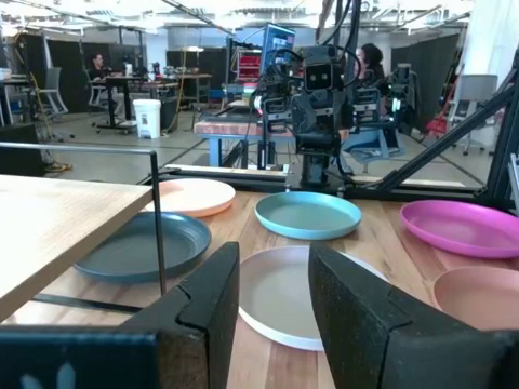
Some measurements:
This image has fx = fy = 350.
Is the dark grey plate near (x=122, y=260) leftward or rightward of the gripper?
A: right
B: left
B
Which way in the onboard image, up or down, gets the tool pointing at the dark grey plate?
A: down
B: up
A
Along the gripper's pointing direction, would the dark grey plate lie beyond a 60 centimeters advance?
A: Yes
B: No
B
